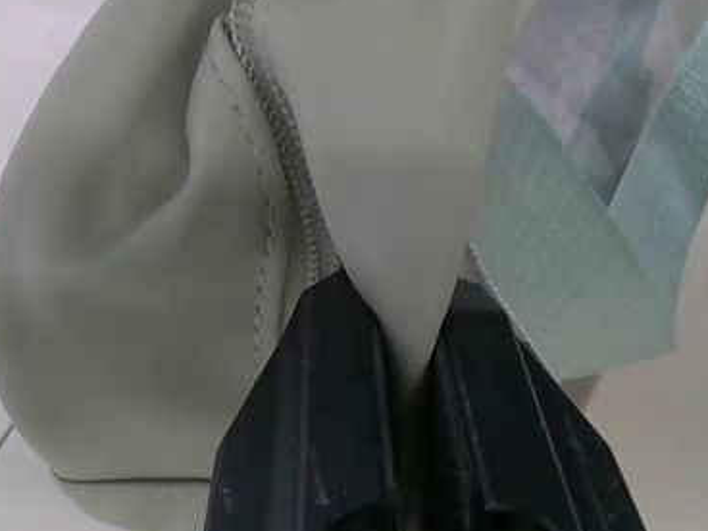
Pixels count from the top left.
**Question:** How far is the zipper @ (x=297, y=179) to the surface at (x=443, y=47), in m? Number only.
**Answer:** 0.024

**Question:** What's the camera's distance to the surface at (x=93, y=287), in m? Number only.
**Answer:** 0.095

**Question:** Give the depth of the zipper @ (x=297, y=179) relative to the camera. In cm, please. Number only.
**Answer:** 9.2

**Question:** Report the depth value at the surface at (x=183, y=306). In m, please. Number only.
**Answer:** 0.099

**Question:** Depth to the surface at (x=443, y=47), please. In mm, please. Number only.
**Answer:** 79

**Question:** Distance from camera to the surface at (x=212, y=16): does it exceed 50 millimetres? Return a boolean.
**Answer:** true

